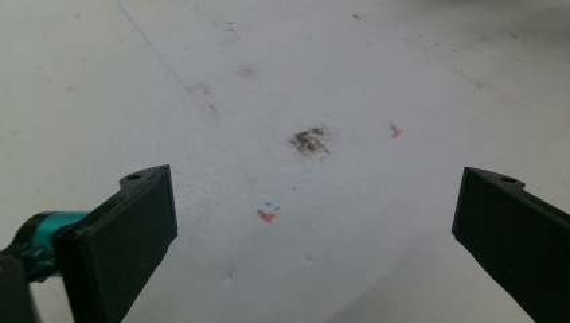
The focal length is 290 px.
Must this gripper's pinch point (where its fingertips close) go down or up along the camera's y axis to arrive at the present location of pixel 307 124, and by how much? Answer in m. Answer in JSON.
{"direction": "up", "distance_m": 0.031}

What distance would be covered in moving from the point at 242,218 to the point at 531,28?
32.7 centimetres

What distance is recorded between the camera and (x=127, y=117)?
0.175 m

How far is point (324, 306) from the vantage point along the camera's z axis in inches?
4.85

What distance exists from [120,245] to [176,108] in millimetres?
133

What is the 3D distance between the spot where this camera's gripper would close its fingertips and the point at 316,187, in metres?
0.044

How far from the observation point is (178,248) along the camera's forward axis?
5.22 inches

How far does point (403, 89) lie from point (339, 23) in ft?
0.300

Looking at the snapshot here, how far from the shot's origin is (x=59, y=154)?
15.7 cm

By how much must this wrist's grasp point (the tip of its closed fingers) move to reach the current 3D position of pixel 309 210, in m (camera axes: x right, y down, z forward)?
(0.003, 0.017, 0.035)

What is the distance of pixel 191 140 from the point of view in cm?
16.8

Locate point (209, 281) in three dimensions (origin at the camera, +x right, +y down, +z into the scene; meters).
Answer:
(-0.033, 0.052, 0.125)

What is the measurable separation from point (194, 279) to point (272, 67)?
0.492 ft

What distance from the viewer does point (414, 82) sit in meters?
0.215

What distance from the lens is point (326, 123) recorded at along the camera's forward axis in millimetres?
184

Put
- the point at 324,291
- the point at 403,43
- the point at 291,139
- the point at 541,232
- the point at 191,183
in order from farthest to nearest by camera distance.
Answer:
the point at 403,43
the point at 291,139
the point at 191,183
the point at 324,291
the point at 541,232

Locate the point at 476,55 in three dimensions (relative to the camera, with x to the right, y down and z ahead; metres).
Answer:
(0.160, -0.089, 0.243)

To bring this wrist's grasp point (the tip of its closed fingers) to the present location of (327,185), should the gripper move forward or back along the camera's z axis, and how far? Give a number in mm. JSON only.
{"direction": "forward", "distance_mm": 45}

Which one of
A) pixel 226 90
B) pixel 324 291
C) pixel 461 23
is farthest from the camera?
pixel 461 23

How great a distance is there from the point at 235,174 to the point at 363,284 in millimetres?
83

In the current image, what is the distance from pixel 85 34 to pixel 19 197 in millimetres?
140

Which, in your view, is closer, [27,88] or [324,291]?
[324,291]

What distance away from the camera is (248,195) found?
151 mm

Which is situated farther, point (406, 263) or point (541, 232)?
point (406, 263)

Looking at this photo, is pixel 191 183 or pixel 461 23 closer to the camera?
pixel 191 183

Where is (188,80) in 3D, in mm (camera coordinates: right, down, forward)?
(-65, -55, 198)

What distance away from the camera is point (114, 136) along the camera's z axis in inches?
6.54
